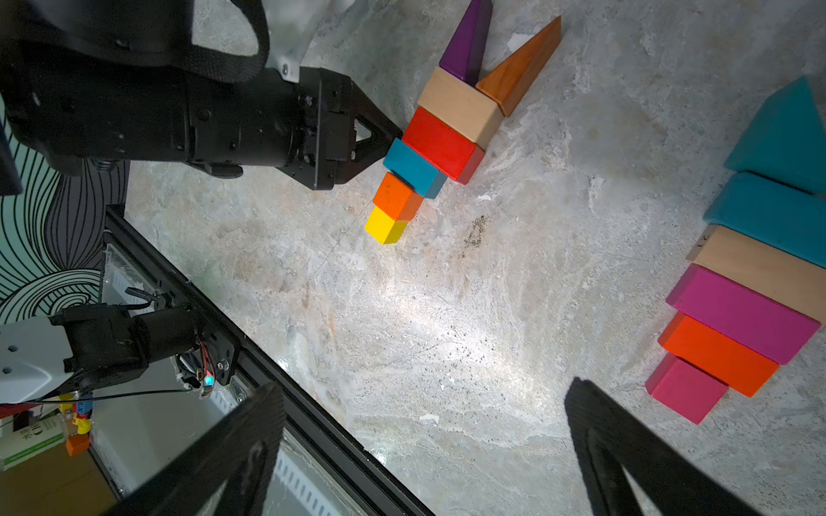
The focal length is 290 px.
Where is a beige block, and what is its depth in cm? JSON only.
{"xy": [451, 99], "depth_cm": 22.3}
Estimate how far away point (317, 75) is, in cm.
18.7
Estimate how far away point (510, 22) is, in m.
0.230
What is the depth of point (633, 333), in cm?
20.6
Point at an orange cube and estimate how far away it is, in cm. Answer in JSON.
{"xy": [397, 199], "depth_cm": 24.9}
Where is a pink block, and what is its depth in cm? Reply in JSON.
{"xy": [750, 317], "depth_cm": 17.1}
